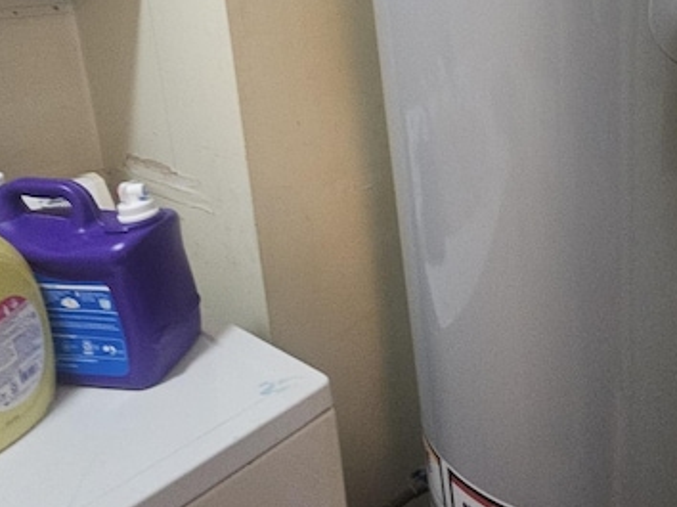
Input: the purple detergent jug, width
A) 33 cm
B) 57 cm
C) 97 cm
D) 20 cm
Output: D)
